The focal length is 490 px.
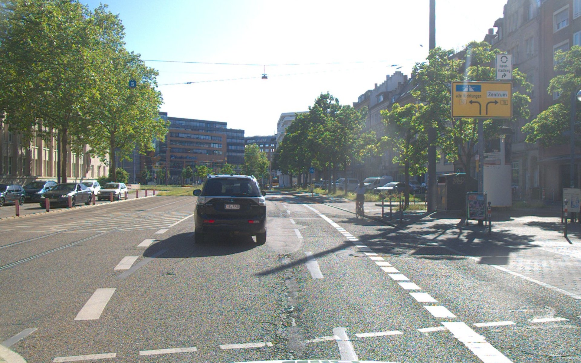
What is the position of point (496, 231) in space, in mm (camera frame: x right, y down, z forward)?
(6420, 1617, 15575)

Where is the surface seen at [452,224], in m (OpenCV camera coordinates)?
(5.88, 1.61, 18.23)

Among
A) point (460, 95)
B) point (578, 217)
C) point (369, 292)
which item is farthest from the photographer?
point (578, 217)

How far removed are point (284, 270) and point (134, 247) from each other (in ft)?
15.0

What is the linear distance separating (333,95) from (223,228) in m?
48.8

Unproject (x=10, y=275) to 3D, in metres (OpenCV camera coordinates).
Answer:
(-4.73, 1.53, 8.11)

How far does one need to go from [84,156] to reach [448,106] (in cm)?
6944

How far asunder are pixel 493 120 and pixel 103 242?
15.2 meters

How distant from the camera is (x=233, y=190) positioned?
11.2 m

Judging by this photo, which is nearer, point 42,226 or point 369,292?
point 369,292

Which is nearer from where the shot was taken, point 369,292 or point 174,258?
point 369,292

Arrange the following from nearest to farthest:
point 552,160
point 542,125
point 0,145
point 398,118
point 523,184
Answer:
point 542,125, point 398,118, point 552,160, point 523,184, point 0,145

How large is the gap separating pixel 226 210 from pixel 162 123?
190 ft

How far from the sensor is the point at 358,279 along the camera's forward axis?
25.5 feet

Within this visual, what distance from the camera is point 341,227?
57.9 feet

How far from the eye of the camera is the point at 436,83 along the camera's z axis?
2069 centimetres

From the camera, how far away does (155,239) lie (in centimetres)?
1297

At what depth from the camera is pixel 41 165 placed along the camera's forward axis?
203ft

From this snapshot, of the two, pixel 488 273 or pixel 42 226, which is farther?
pixel 42 226

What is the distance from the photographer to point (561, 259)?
10181 millimetres

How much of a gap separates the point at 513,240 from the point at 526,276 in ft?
18.4

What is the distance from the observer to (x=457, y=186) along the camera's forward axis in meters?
22.8

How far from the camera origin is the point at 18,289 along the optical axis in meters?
6.96
